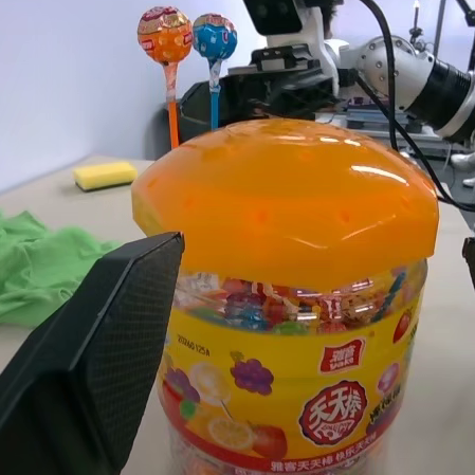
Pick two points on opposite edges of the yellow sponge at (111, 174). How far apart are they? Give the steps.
Real size ≈ 10.4 cm
Edge pixels: (75, 180), (137, 170)
Size in the image = √((137 − 75)² + (180 − 170)²) = 63 px
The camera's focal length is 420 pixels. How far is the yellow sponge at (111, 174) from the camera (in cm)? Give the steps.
Distance from the camera = focal length × real size ÷ size in the image = 420 × 10.4 ÷ 63 = 69.3 cm
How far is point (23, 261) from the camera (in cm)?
41.5
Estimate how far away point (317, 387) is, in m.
0.161
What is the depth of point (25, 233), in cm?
53.6
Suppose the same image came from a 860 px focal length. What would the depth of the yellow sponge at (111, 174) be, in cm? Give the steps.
Distance from the camera = focal length × real size ÷ size in the image = 860 × 10.4 ÷ 63 = 142.0 cm
